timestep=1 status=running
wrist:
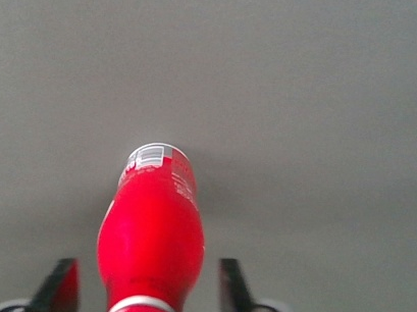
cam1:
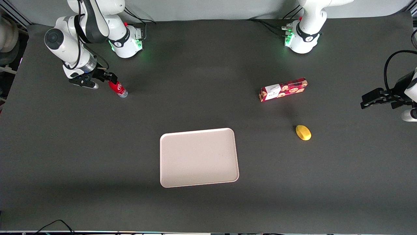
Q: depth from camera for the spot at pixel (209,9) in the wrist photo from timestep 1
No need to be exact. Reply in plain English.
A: Depth: 27 cm.
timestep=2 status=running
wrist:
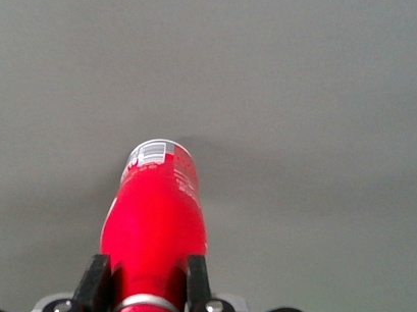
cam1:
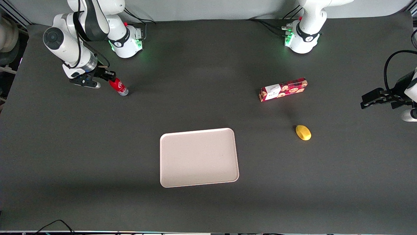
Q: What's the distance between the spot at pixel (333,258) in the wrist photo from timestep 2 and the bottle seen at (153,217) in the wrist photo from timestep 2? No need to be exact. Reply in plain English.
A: Just about 25 cm.
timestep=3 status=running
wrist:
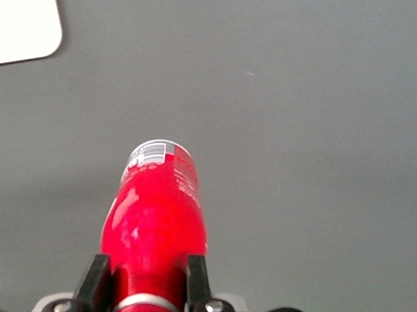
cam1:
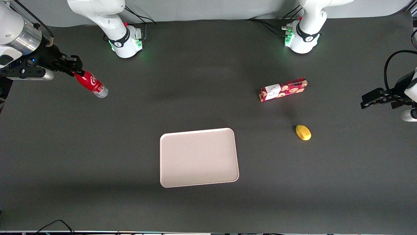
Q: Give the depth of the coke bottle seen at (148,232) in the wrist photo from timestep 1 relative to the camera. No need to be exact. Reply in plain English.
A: The depth is 16 cm.
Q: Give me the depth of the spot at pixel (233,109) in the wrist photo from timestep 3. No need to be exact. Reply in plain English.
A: The camera is 59 cm from the spot at pixel (233,109) in the wrist photo from timestep 3.
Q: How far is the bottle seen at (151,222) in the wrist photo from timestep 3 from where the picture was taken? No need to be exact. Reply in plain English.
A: Maybe 16 cm.
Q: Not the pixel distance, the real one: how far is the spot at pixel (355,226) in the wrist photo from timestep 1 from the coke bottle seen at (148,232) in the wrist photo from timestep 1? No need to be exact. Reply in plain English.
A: Roughly 22 cm in a straight line.
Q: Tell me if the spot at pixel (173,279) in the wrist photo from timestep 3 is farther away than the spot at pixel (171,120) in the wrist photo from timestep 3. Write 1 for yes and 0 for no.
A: 0
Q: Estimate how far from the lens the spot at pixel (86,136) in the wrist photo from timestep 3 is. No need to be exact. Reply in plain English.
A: 59 cm from the camera.
